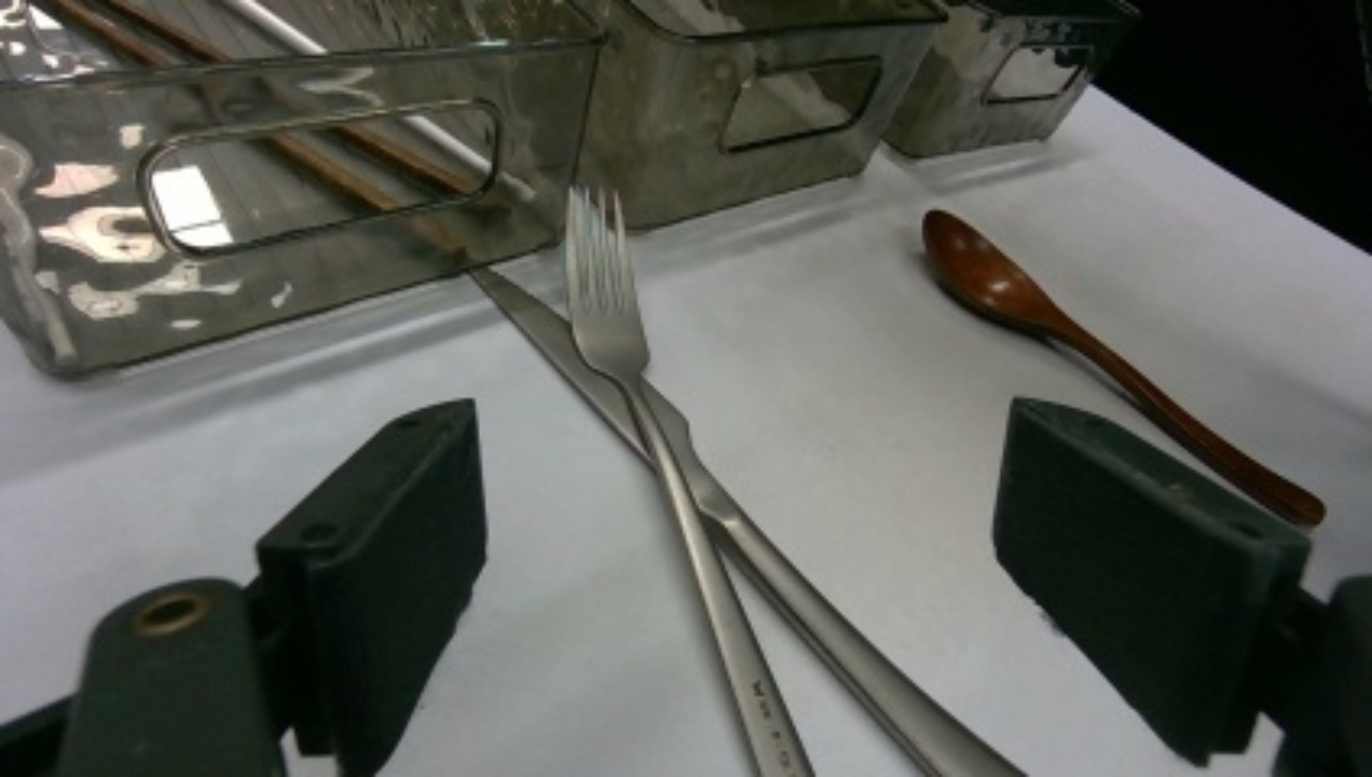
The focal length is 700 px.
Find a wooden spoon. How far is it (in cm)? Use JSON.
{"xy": [978, 276], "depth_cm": 28.6}
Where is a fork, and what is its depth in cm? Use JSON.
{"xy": [603, 296], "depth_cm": 23.3}
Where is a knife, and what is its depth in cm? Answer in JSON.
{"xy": [936, 739], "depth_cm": 16.8}
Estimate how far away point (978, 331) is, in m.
0.286
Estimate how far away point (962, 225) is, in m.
0.300
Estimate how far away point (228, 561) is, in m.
0.155
